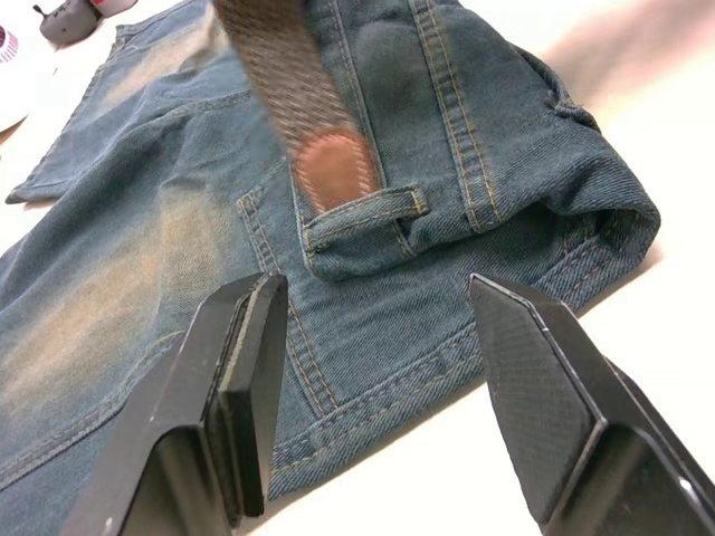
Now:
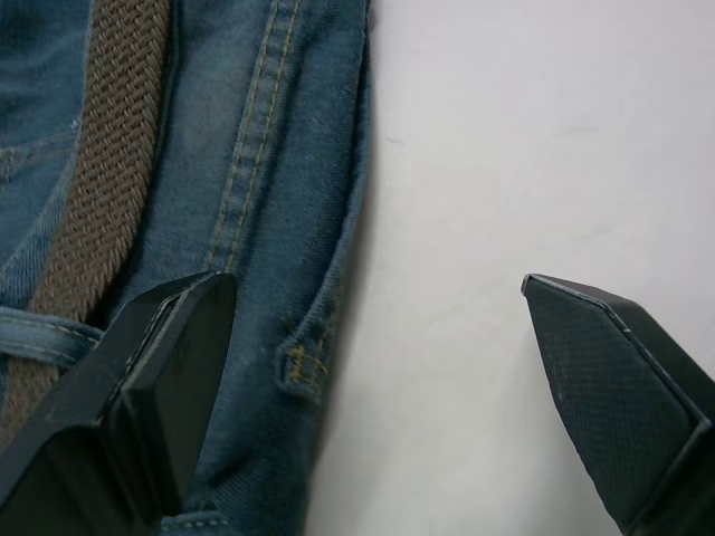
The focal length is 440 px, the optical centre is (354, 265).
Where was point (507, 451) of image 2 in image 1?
out of view
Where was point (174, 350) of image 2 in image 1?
on the gripper
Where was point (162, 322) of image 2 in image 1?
on the gripper
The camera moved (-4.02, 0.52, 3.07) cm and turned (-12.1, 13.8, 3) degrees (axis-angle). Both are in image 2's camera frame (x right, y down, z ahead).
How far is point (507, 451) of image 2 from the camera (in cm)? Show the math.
Same point in image 1: out of view, so can't triangulate
Depth ≈ 10.8 cm
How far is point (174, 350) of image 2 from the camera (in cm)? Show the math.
Same point in image 1: it moves with the camera, so can't triangulate
Depth ≈ 6.4 cm
